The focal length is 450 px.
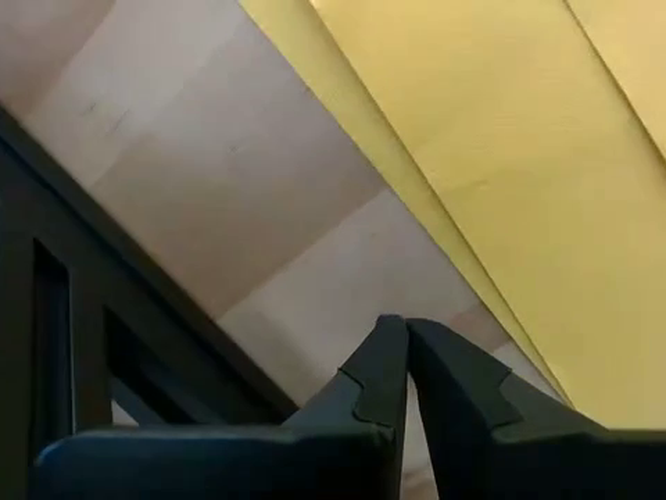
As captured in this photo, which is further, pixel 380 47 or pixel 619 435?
pixel 380 47

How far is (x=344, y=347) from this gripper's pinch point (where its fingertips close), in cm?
1.5

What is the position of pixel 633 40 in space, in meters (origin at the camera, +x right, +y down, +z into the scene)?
(0.052, -0.036, 0.074)

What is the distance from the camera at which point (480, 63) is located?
81 millimetres

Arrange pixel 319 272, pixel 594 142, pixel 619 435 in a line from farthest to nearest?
1. pixel 319 272
2. pixel 594 142
3. pixel 619 435

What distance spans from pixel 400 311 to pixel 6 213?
0.298 ft

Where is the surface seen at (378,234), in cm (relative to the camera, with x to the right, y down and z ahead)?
(1.0, -0.3, 9.7)

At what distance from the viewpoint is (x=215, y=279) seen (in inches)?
4.39

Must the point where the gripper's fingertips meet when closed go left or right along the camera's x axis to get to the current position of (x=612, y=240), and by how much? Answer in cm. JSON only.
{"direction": "right", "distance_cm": 3.9}

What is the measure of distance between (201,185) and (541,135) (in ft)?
0.237

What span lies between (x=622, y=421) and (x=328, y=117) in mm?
97

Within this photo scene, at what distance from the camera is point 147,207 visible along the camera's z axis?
10.8 centimetres

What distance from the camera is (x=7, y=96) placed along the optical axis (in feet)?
0.352

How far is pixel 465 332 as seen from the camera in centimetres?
10.1

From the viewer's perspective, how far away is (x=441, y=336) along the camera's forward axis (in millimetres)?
88

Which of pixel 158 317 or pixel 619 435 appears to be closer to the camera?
pixel 619 435

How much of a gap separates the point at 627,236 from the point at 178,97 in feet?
0.317

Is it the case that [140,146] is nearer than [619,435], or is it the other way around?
[619,435]

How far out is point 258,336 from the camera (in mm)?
115

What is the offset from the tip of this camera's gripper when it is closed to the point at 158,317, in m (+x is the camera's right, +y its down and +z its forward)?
(-0.060, -0.004, 0.004)

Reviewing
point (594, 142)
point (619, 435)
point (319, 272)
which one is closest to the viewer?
point (619, 435)

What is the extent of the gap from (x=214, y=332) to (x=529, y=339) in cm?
7.6

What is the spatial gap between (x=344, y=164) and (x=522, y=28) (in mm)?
41

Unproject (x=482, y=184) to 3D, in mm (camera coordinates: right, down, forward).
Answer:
(30, -13, 89)

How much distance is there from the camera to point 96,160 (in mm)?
107

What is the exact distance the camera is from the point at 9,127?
10.8 centimetres
